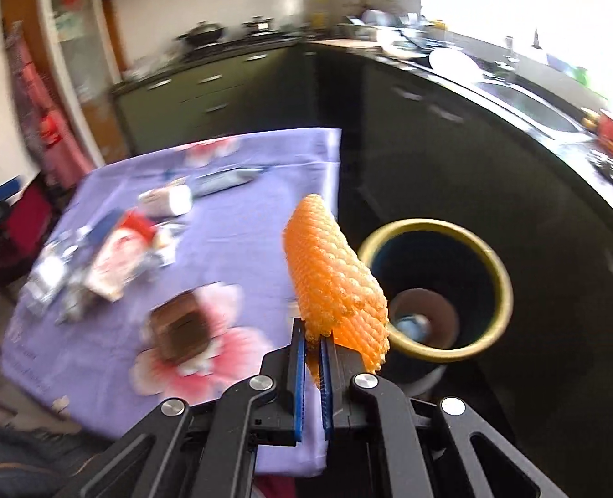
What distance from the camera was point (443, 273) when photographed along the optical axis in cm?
45.2

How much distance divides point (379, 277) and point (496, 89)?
0.849m

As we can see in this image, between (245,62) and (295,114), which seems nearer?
(245,62)

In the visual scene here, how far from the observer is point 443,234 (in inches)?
16.52

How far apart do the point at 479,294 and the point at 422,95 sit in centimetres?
61.9

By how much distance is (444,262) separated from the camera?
44.1 cm

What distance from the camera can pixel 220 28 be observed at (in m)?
1.423

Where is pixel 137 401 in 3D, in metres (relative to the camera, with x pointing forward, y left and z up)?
(0.230, 0.183, -0.162)

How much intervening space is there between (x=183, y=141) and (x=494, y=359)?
2.136m

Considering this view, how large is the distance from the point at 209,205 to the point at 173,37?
2125 millimetres

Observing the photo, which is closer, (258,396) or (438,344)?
(258,396)

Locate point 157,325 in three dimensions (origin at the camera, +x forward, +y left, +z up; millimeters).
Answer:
(275, 168, -84)

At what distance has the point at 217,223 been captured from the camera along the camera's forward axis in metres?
0.403

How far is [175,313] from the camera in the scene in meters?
0.282

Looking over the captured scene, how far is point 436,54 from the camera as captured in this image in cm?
76.1

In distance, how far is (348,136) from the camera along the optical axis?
1.347m

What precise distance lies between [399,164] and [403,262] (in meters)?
0.645

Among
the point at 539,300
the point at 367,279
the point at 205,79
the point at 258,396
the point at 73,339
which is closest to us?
the point at 258,396

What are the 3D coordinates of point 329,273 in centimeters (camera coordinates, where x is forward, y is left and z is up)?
(11.5, -1.0, -1.0)

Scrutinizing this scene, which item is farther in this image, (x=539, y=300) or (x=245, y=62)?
(x=245, y=62)

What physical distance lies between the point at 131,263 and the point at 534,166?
2.403 feet

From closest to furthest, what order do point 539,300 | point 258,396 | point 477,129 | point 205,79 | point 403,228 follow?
point 258,396 < point 403,228 < point 539,300 < point 477,129 < point 205,79

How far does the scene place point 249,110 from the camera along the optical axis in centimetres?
177.2
